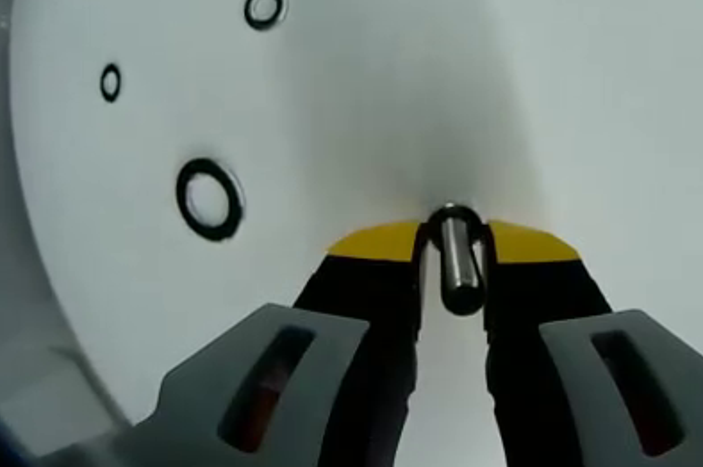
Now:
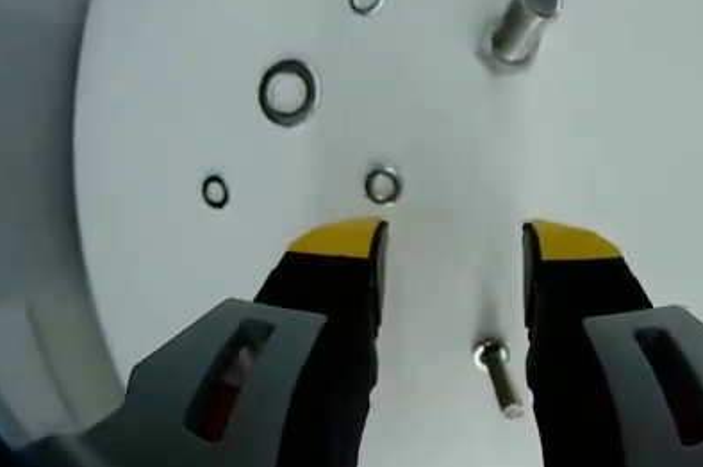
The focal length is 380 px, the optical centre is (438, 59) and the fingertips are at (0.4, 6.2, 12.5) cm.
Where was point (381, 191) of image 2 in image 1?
[263, 12]
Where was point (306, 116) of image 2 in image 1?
out of view
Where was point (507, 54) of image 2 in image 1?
out of view
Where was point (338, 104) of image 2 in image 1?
out of view
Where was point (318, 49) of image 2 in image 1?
out of view
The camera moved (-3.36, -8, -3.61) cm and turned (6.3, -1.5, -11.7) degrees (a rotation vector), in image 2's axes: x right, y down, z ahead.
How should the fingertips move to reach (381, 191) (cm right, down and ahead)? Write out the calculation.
In image 1: (263, 12)
Lens distortion: significant, but it mostly cancels in the depth
Without the rotation = (263, 12) rotated by (-6.3, 1.5, 11.7) degrees = (286, 21)
Disparity in y = 21 - 191 = -170 px
Pixels from centre = 21 - 59 = -38 px
Depth = (focal length · move down - pixels from centre · move ahead) / disparity = (380 · (-8) - (-38) · (-3.61)) / (-170) = (-3040 - 137.18) / (-170) = -3177.18 / (-170) = 18.7 cm
Right of the camera ≈ -2.9 cm
Down from the camera ≈ 6.8 cm
Offset = (right, down, depth) - fingertips = (-2.9, 6.8, 18.7) - (0.4, 6.2, 12.5) = (-3.3, 0.6, 6.2) cm
If I closed now, would that point be between the fingertips? no
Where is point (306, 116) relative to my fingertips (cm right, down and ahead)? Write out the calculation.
In image 1: out of view, so can't triangulate
Depth by eye ≈ 18.6 cm
Right of the camera ≈ -6.8 cm
Down from the camera ≈ 3.0 cm
Offset = (right, down, depth) - fingertips = (-6.8, 3.0, 18.6) - (0.4, 6.2, 12.5) = (-7.2, -3.2, 6.1) cm
If I closed now, would that point be between the fingertips? no
